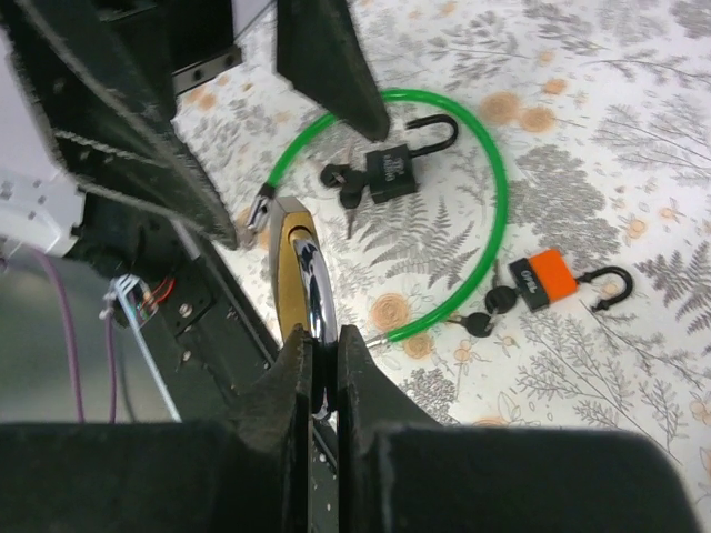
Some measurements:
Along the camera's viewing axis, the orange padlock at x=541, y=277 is 0.416 m out.
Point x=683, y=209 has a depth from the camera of 0.412 m.
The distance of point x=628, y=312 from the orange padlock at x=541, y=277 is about 0.073 m.
